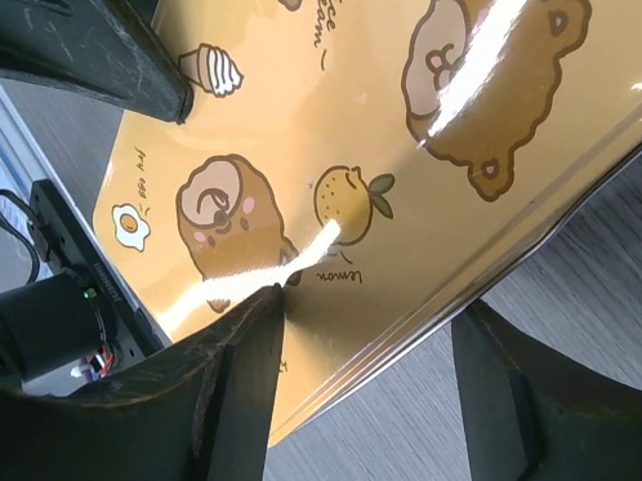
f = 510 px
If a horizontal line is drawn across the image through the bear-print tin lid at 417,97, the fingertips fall below it.
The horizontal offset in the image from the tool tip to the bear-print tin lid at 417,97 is 1.1cm right.
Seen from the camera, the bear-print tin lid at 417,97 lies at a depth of 10.9cm.
